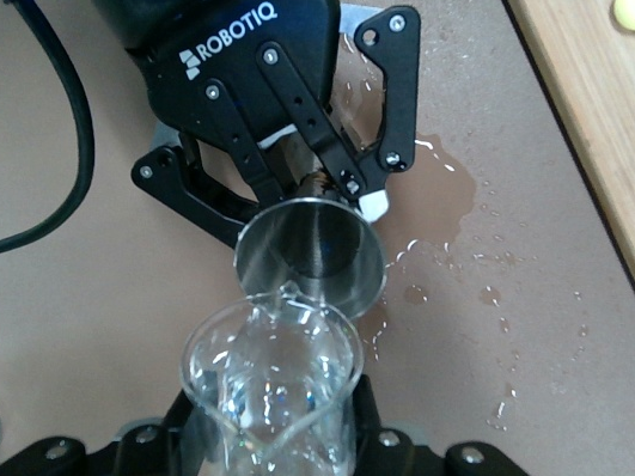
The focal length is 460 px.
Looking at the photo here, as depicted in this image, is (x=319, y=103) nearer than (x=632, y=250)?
Yes

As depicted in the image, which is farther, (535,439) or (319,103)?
(535,439)

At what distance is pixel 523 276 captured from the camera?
0.25 metres

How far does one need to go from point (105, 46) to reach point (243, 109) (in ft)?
0.56

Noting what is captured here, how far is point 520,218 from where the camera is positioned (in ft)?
0.81

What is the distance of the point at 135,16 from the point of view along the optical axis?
0.13 meters

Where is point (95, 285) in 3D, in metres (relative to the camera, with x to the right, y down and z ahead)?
(-0.143, 0.030, 0.296)

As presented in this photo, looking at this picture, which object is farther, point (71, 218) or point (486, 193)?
point (71, 218)

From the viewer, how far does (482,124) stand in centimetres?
24.1

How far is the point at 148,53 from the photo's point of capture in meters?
0.14

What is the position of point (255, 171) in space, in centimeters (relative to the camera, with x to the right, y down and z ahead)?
(-2.1, -2.2, 15.3)

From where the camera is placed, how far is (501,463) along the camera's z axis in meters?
0.11

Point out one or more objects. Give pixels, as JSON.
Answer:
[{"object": "clear glass beaker", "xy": [274, 395]}]

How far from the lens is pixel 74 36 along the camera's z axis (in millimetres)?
268

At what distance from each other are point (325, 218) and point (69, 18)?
0.22 metres

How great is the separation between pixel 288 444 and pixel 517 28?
0.722 feet

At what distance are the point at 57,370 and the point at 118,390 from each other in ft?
0.15

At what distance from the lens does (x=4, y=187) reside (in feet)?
0.96
